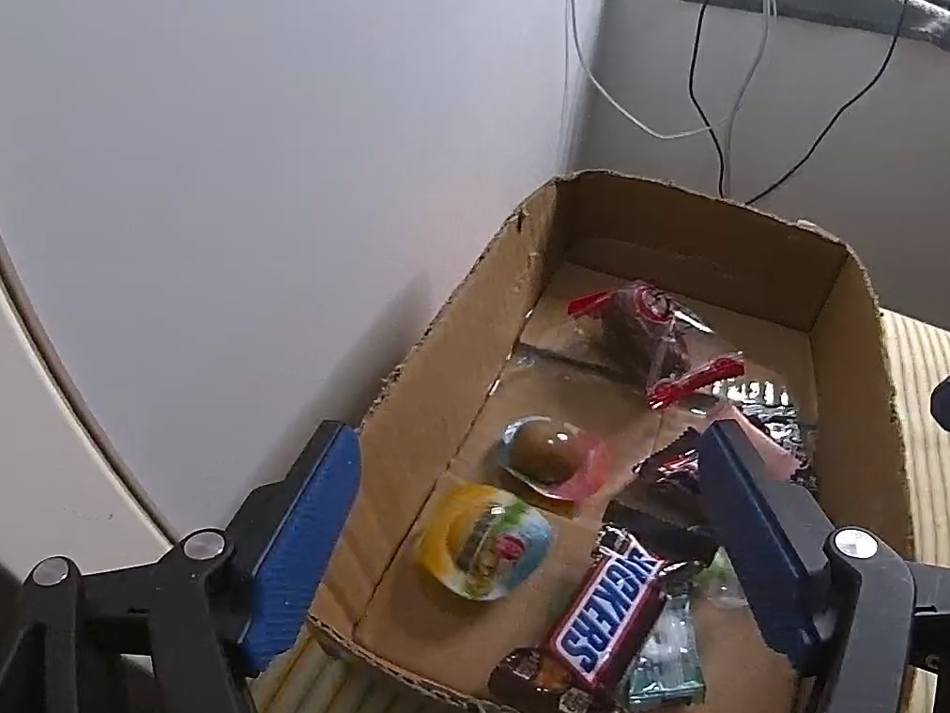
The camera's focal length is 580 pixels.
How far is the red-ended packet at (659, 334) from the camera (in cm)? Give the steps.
Real size ~ 4.1 cm
Endpoints: (621, 368), (689, 309)
Size in pixels = sqrt((689 - 621)**2 + (368 - 309)**2) = 90 px
Distance from the camera = focal length * real size / size in pixels = 580 * 4.1 / 90 = 26.4 cm
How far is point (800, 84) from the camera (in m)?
0.558
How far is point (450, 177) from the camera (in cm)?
29.8
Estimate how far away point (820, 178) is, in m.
0.609
